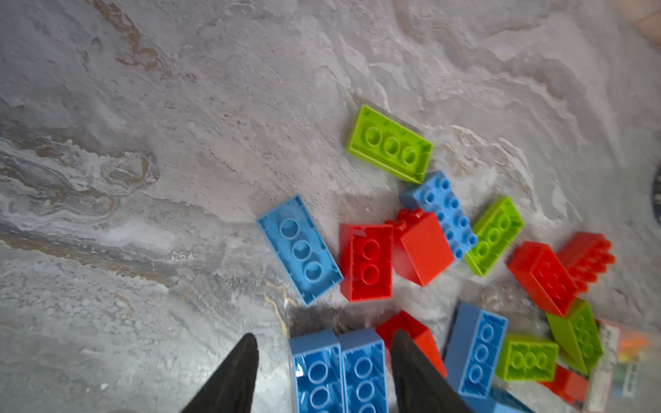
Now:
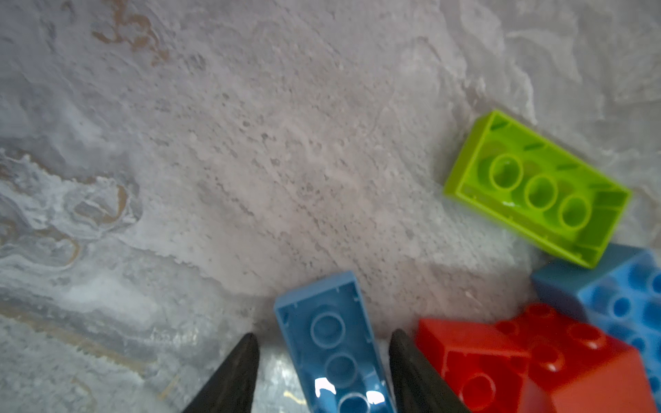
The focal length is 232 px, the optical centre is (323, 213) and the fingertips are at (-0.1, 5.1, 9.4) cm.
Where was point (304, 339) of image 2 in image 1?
[277, 236]
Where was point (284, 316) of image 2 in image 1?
[262, 224]
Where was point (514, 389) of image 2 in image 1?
[387, 245]
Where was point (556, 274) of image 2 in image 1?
[408, 190]
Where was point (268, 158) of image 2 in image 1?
[242, 136]
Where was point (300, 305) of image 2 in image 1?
[271, 215]
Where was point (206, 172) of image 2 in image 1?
[202, 146]
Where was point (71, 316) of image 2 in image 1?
[110, 250]
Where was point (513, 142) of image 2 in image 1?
[377, 121]
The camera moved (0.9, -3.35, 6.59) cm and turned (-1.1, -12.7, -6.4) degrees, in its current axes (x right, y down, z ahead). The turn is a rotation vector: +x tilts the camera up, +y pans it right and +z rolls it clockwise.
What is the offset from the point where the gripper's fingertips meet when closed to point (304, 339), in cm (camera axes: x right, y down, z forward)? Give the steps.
In image 1: (277, 236)
Lens distortion: small
Corrected for the turn = (277, 236) rotated by (1.1, 12.7, 6.4) degrees = (327, 229)
Shift in y = 229 − 339 = -110 px
Pixels from centre = 229 − 213 = 16 px
Depth = (focal length × move down − pixels from centre × move ahead) / shift = (232 × (-3.35) − 16 × 6.59) / (-110) = (-777.2 − 105.44) / (-110) = -882.64 / (-110) = 8.0 cm
Right of the camera ≈ -0.6 cm
Down from the camera ≈ 4.1 cm
Offset = (right, down, depth) − fingertips = (-0.6, 4.1, 8.0) − (-0.1, 5.1, 9.4) = (-0.5, -1.0, -1.4) cm
Between the fingers? maybe
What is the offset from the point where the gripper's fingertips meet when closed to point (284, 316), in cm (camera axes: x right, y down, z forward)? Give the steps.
In image 1: (262, 224)
Lens distortion: small
Corrected for the turn = (262, 224) rotated by (1.1, 12.7, 6.4) degrees = (314, 215)
Shift in y = 215 − 316 = -101 px
Pixels from centre = 215 − 213 = 2 px
Depth = (focal length × move down − pixels from centre × move ahead) / shift = (232 × (-3.35) − 2 × 6.59) / (-101) = (-777.2 − 13.18) / (-101) = -790.38 / (-101) = 7.8 cm
Right of the camera ≈ -1.3 cm
Down from the camera ≈ 3.2 cm
Offset = (right, down, depth) − fingertips = (-1.3, 3.2, 7.8) − (-0.1, 5.1, 9.4) = (-1.2, -1.9, -1.6) cm
Between the fingers? no
